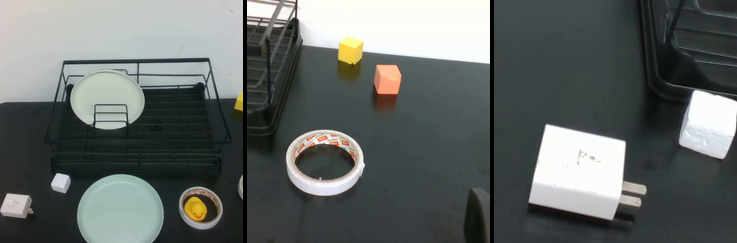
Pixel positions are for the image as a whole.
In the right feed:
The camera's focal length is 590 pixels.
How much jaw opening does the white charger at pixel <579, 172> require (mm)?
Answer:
Maybe 50 millimeters.
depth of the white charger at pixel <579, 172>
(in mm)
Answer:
About 358 millimeters from the camera.
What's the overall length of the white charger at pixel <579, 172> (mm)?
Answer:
Approximately 71 millimeters.
